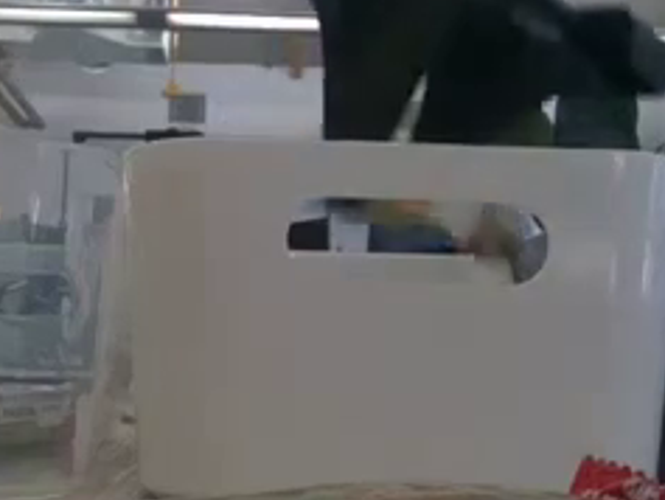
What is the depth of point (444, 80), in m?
0.310
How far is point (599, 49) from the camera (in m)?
0.331
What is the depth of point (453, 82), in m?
0.306
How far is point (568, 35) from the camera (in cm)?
32.1
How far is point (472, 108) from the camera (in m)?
0.294
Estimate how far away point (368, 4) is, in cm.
27.9
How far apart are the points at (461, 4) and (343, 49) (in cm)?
6.4
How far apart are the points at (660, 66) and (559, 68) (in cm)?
4.8
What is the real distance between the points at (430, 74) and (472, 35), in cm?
1.9
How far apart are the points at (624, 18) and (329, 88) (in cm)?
10.5
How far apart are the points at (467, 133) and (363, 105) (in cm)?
4.1
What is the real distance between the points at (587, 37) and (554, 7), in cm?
3.5
